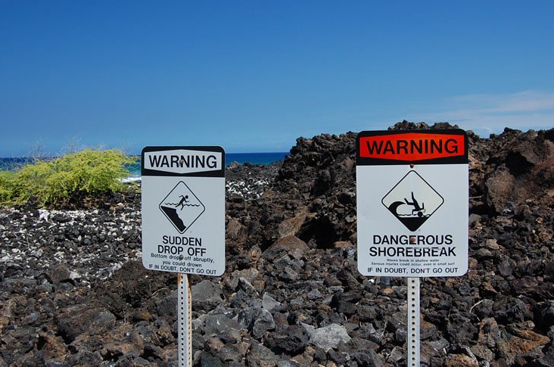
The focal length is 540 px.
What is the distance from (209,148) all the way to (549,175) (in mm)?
7276

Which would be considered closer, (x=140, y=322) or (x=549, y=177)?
(x=140, y=322)

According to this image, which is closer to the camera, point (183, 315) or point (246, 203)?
point (183, 315)

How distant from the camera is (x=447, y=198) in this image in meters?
3.27

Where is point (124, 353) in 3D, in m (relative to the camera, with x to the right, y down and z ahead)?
(-1.31, 1.47, 4.65)

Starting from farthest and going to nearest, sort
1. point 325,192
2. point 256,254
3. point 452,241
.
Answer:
point 325,192
point 256,254
point 452,241

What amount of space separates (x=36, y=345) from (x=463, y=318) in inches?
162

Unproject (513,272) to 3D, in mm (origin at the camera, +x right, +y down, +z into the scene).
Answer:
(2638, 996, 6130)

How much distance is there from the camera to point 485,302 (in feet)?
17.9

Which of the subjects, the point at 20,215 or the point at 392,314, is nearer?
the point at 392,314

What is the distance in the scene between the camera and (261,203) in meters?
12.6

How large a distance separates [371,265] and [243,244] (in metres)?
6.37

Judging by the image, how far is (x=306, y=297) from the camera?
235 inches

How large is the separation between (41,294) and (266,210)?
5.40m

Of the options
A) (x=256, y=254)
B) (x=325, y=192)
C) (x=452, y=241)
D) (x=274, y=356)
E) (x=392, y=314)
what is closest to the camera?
(x=452, y=241)

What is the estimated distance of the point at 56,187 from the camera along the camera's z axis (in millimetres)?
13624

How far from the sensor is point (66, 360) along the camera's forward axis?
15.3 feet

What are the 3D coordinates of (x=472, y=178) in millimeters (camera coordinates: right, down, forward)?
(3585, -98, 10021)

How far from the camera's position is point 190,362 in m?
3.67

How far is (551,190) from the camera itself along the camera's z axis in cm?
880

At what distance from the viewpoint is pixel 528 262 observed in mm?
6283

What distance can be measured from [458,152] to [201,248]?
1731 millimetres

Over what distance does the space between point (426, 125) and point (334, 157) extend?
135 inches
